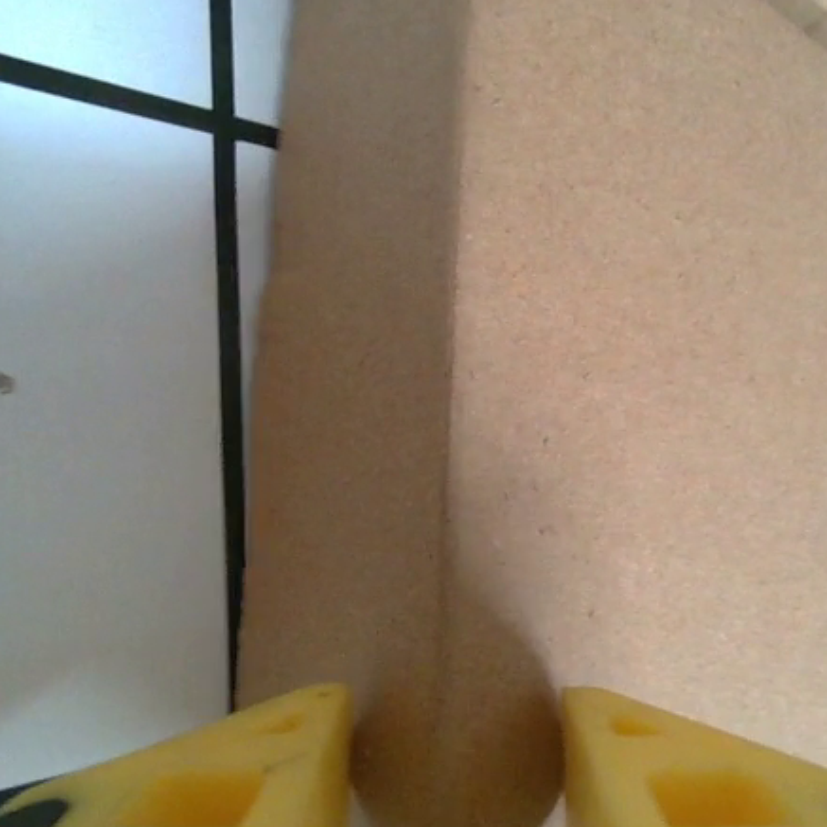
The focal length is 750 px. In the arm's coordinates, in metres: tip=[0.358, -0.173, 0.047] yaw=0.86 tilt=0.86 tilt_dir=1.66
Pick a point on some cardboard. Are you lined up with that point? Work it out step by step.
Cardboard: at (623, 390)
Spot straight below the gripper: (452, 723)
Gap right in the picture ≈ 0.027 m
Gap up in the picture ≈ 0.044 m
Picture right, in the arm's axes = (cos(yaw), sin(yaw)) = (cos(0.86), sin(0.86)) = (0.652, 0.758)
Picture up, in the arm's axes = (-sin(yaw), cos(yaw)) = (-0.758, 0.652)
Move = gap right × picture right + gap up × picture up = 0.027 × (0.652, 0.758) + 0.044 × (-0.758, 0.652) = (-0.016, 0.049) m
Target = tip + move = (0.358, -0.173) + (-0.016, 0.049) = (0.342, -0.124) m
Distance to move = √((-0.016)² + 0.049²) = 0.052 m
Lined up (within 0.02 m)? 0.052 ≥ 0.02, so no
